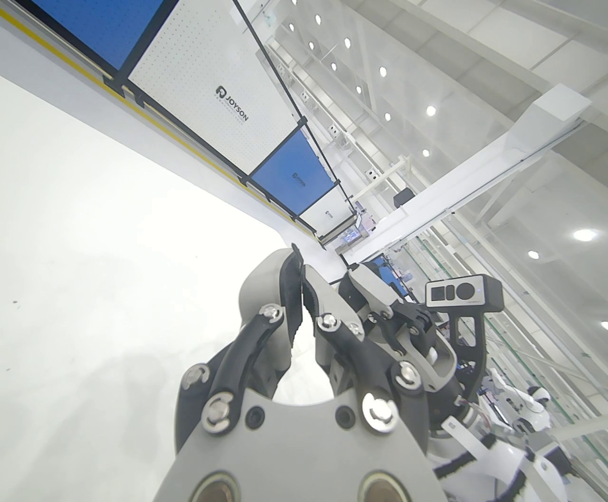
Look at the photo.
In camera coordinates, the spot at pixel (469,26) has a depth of 2.39 meters.
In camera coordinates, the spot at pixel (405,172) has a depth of 4.53 meters.
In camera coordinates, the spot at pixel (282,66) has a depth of 5.03 meters.
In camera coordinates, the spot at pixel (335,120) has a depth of 5.04 meters.
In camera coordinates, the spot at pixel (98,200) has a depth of 0.27 meters.
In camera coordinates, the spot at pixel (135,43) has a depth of 1.45 meters.
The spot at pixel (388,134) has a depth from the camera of 4.82 meters.
